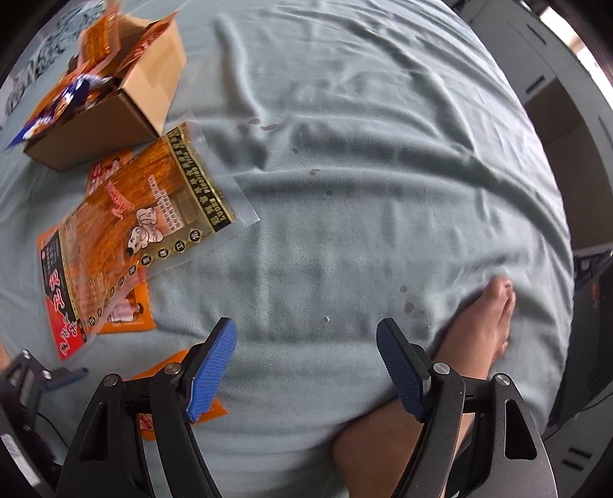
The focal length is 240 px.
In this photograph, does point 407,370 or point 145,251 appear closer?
point 407,370

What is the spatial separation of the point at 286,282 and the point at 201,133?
0.522 ft

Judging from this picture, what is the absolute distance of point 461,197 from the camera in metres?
0.193

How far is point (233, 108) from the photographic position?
0.190 metres

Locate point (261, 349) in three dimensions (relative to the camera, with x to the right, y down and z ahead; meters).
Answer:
(-0.034, 0.069, 0.173)

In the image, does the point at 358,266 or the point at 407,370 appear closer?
the point at 407,370

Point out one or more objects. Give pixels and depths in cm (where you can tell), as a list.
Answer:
- cardboard box (127, 104)
- large packet (130, 230): 16.0 cm

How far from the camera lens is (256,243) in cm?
18.0

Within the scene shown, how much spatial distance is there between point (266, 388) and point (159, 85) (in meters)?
0.301

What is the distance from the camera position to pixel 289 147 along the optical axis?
0.188 m

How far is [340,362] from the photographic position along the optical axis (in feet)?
0.577

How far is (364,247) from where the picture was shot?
184mm

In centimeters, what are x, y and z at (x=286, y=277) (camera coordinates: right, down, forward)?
(-1.5, 1.3, 17.9)

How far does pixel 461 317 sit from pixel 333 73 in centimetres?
28.0

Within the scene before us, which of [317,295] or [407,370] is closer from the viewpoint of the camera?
[407,370]

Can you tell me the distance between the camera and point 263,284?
177 millimetres

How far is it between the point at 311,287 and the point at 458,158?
19.8 centimetres

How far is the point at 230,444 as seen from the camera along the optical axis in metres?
0.164
